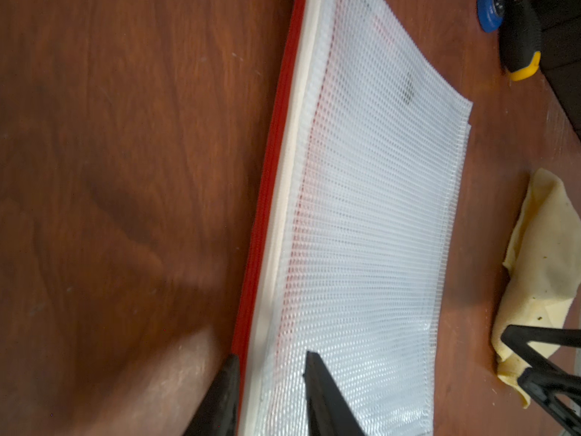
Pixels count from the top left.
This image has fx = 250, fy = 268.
the yellow cloth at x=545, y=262 horizontal offset from tool tip:
27.7 cm to the right
forward gripper travel left to the yellow cloth:
14.5 cm
